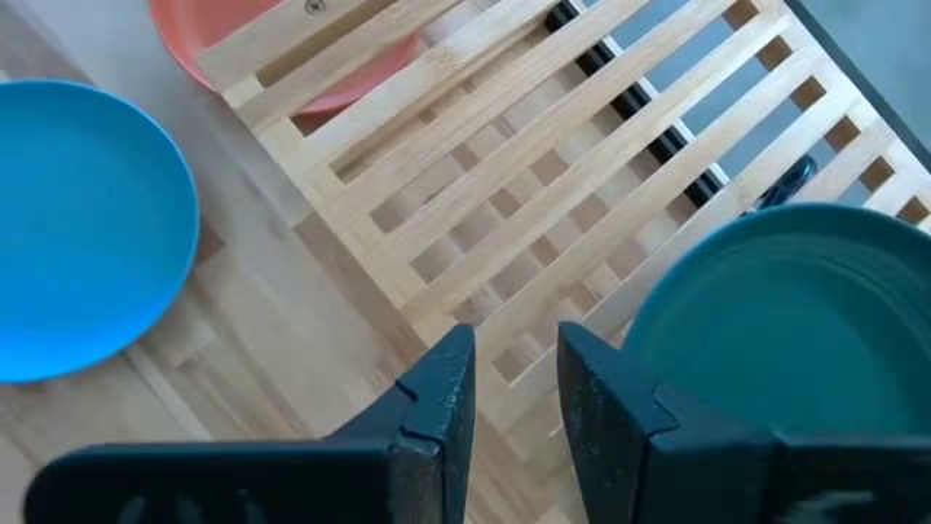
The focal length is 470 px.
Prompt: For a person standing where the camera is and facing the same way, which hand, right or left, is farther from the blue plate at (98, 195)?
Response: right

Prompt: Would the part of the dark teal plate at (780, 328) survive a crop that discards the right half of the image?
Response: no

